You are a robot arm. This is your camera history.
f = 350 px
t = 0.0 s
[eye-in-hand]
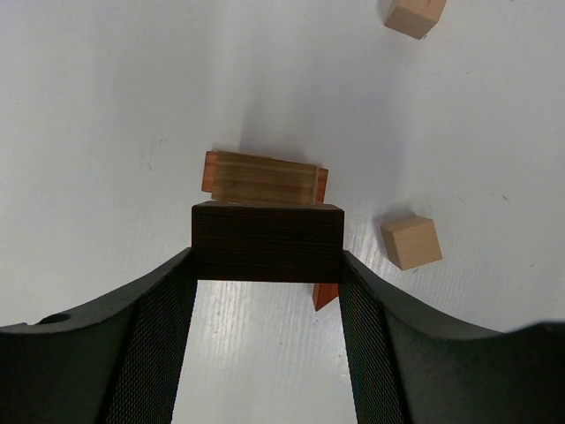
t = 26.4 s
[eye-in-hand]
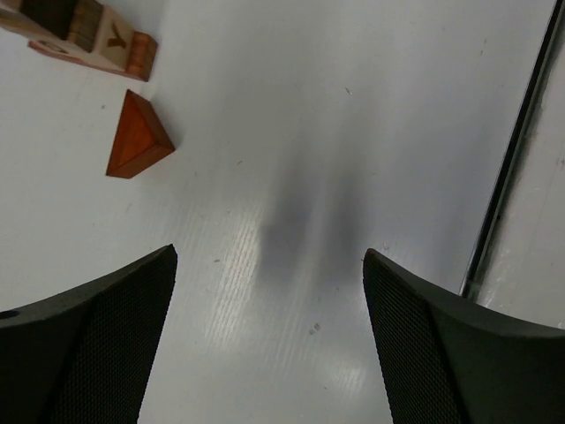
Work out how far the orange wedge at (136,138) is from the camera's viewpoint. ~22.3 cm
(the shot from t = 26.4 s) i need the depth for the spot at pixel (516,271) ~21.9 cm
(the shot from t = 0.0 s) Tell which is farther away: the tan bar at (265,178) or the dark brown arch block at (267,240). The tan bar
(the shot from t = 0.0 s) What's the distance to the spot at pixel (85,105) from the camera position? ~25.8 cm
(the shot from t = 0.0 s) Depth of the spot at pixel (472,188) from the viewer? ~26.4 cm
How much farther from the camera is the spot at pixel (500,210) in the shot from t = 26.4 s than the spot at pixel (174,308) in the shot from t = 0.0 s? 10.8 cm
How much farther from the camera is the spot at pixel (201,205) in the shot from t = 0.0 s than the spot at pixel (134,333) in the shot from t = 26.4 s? 2.2 cm
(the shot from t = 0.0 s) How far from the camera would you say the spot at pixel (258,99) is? ~25.7 cm
